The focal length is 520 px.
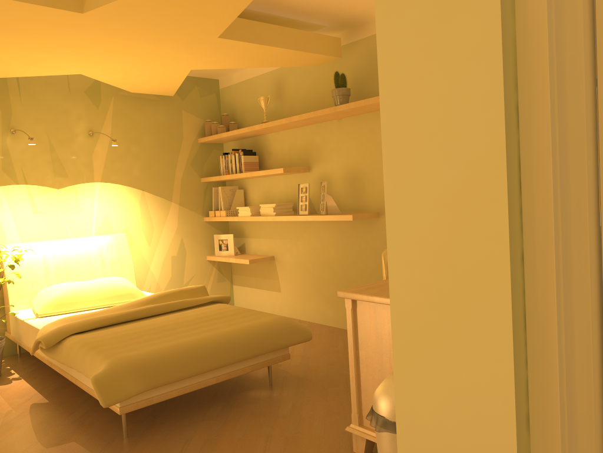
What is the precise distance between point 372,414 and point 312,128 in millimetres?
3095

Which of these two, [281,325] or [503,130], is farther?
[281,325]

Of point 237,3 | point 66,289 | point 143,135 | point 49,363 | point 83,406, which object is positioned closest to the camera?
point 237,3

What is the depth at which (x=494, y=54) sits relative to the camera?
112cm

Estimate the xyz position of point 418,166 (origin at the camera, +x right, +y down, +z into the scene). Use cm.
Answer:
(29, -15, 129)

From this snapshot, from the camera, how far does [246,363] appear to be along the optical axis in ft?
9.55

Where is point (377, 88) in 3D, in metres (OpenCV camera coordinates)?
(0.57, -1.03, 3.91)

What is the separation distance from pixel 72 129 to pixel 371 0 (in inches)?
107

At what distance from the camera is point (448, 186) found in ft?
4.05

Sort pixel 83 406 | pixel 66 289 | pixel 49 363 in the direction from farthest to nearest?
pixel 66 289, pixel 49 363, pixel 83 406

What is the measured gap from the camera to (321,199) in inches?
165

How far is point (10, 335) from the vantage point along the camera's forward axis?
158 inches

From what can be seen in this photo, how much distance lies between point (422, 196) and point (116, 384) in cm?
176

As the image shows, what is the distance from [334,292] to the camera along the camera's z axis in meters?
4.44

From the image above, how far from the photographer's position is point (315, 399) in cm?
292

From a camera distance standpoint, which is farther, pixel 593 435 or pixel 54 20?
pixel 54 20

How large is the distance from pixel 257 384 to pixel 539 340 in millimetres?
2307

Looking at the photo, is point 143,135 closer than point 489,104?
No

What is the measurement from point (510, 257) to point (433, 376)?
377mm

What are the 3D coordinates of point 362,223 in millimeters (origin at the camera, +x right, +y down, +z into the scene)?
(483, -21, 4136)

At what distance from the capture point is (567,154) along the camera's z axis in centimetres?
115

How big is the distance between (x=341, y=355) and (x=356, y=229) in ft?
3.40

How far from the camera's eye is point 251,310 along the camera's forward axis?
3.35 meters
